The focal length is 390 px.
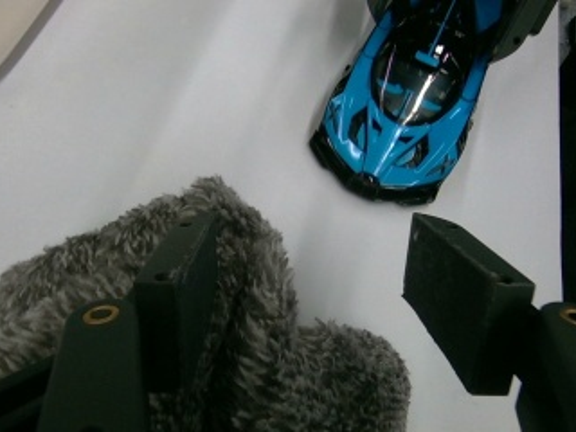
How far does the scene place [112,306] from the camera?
0.066 meters

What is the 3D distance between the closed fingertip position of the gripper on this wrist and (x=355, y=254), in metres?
0.073

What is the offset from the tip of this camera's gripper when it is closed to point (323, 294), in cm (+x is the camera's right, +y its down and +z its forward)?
(0.8, 2.7, 5.8)

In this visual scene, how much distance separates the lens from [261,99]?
209mm

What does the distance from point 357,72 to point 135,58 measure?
4.67 inches

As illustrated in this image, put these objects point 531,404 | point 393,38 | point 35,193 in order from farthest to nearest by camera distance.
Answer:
point 393,38
point 35,193
point 531,404

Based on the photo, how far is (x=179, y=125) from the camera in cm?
19.7

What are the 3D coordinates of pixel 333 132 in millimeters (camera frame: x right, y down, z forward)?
(22, -39, 185)

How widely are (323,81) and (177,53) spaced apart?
3.23 inches

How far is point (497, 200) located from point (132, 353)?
0.197 m

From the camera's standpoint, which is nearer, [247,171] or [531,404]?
[531,404]

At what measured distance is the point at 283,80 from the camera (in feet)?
0.705

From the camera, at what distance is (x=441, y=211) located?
0.195 metres

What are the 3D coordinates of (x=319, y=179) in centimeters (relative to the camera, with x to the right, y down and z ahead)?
(1.6, -1.8, 19.4)

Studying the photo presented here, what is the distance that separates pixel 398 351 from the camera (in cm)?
16.7

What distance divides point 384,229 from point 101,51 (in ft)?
0.580

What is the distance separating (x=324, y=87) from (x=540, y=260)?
0.460 ft

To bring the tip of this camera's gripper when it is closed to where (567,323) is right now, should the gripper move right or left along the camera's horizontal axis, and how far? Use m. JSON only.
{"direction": "right", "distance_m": 0.040}

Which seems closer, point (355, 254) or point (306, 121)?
point (355, 254)

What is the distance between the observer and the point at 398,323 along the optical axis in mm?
171

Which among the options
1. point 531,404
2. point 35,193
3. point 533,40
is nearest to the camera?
point 531,404

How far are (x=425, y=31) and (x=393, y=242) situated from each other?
0.110 metres

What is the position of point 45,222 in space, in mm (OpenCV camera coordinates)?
(-107, 3, 170)

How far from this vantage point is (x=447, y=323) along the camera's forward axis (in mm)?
86

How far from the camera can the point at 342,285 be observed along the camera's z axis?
0.175m

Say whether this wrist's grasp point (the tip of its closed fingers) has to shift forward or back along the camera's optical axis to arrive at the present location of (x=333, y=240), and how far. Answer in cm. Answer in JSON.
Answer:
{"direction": "forward", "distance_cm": 6.9}

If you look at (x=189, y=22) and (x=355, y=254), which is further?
(x=189, y=22)
